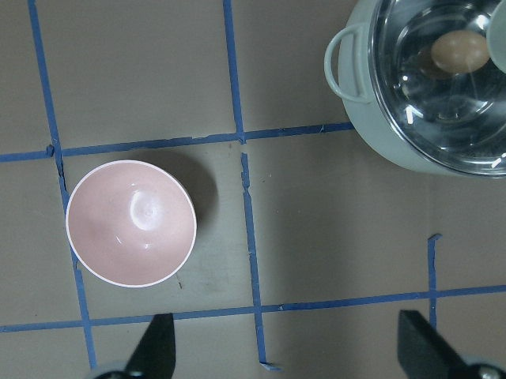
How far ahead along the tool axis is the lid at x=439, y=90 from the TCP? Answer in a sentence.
In the gripper's forward direction, the gap from the tips to the lid at x=439, y=90 measures 26.3 cm.
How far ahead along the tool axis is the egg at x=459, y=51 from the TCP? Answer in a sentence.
In the gripper's forward direction, the gap from the tips to the egg at x=459, y=51 measures 22.5 cm.
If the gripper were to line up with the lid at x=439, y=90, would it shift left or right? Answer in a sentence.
Compared with the jaws, the lid at x=439, y=90 is off to the right.
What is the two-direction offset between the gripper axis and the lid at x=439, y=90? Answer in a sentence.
Aligning the claw with the lid at x=439, y=90 in the gripper's own frame takes 19.4 cm to the right and 14.3 cm up.
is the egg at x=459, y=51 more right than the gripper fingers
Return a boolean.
true
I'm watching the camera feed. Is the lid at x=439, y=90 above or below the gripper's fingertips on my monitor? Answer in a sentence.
The lid at x=439, y=90 appears above the gripper's fingertips in the photo.
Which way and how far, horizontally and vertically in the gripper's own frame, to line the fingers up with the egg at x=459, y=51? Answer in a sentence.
The in-plane displacement from the gripper axis to the egg at x=459, y=51 amounts to 19.4 cm to the right and 17.5 cm up.
